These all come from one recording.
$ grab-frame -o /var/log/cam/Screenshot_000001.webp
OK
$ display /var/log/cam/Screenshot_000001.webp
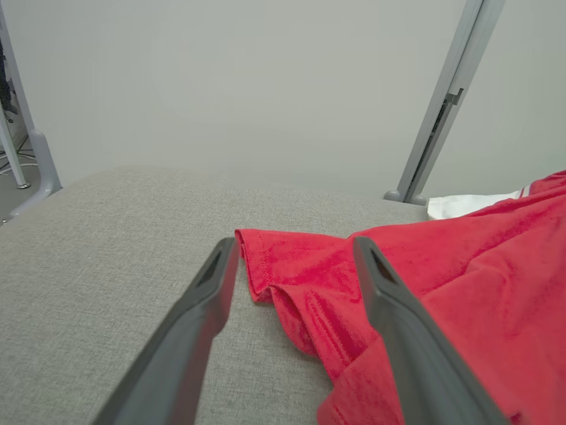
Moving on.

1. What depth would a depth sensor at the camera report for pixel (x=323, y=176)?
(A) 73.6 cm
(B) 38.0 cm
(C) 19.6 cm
A
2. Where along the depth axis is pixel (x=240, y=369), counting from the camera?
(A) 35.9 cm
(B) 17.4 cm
B
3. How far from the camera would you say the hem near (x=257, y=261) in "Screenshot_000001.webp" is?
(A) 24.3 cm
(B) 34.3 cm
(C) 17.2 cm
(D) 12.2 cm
A
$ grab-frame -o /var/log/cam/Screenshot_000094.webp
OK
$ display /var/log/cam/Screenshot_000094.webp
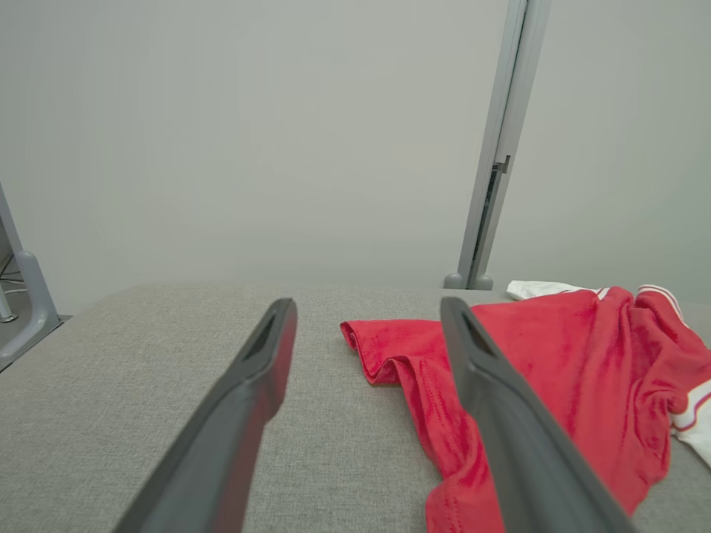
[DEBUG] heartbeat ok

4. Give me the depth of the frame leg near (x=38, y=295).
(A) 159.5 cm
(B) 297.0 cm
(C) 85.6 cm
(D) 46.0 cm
C
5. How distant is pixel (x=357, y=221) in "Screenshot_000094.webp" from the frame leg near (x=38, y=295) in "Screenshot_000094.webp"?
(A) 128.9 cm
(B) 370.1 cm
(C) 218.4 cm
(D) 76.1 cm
D
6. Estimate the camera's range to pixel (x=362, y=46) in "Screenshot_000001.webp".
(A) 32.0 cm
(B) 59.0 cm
B
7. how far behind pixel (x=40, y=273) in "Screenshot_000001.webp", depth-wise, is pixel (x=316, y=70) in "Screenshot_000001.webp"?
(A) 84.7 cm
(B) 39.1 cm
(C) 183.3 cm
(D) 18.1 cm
B
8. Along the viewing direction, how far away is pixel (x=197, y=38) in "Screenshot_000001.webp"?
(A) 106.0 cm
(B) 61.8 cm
B
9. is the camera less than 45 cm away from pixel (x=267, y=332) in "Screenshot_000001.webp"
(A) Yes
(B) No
A
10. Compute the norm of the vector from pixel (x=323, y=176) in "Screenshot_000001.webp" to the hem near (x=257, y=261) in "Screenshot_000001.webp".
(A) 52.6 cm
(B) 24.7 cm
A
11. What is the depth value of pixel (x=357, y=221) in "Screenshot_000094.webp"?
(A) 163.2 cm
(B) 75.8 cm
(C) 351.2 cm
B
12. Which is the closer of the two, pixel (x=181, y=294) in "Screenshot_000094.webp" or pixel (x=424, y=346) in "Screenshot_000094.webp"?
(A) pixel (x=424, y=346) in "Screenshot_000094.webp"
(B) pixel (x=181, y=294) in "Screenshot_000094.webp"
A
